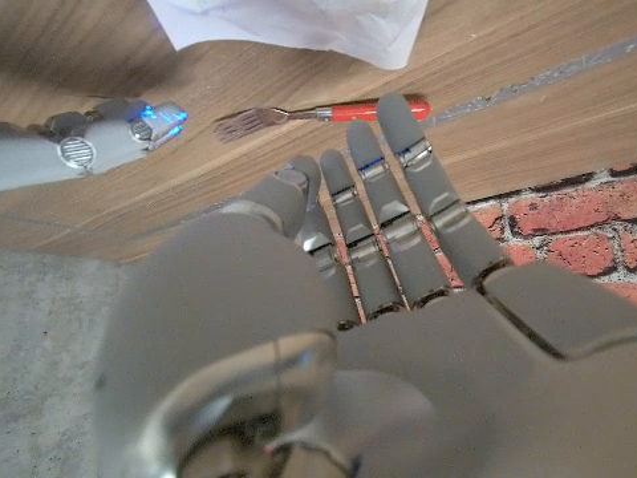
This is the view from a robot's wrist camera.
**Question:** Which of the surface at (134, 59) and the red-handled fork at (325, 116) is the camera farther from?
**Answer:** red-handled fork at (325, 116)

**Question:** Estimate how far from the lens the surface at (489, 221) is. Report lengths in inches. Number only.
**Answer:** 18.9

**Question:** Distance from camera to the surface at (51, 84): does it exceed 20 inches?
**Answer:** nope

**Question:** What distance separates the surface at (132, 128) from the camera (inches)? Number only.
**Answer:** 7.2

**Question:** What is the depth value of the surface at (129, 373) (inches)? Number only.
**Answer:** 1.8

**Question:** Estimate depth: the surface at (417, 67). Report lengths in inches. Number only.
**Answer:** 9.1

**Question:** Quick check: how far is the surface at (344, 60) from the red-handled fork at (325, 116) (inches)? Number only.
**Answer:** 2.1

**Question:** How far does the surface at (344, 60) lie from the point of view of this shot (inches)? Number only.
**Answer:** 8.9

